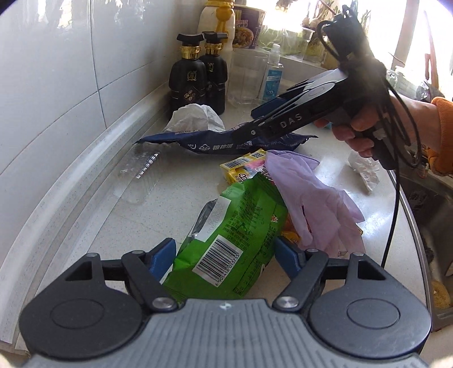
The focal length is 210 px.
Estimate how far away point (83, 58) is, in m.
0.130
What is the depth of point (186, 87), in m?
0.282
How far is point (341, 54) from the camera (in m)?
0.147
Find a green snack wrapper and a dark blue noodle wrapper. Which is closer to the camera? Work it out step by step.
Green snack wrapper: at (217, 263), depth: about 12.4 cm
Dark blue noodle wrapper: at (203, 141), depth: about 24.8 cm
Comparison: 12.4 < 24.8
Closer to the camera: green snack wrapper
